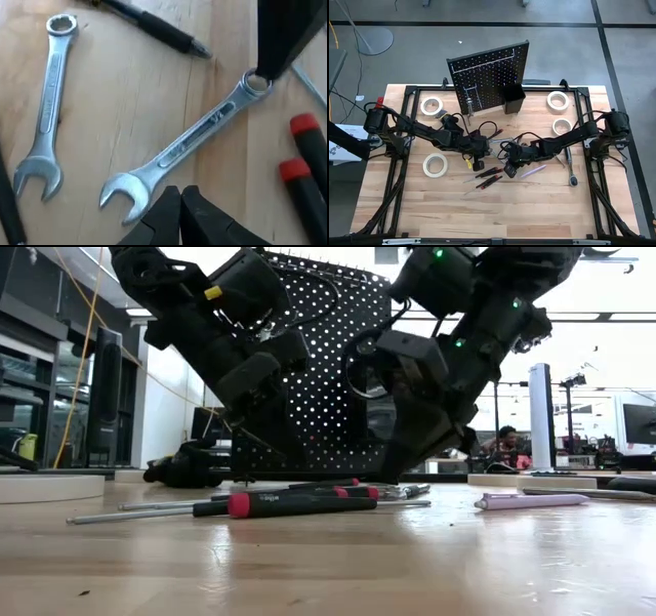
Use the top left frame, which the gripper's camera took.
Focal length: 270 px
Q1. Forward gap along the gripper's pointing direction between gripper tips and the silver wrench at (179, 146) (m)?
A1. 0.049

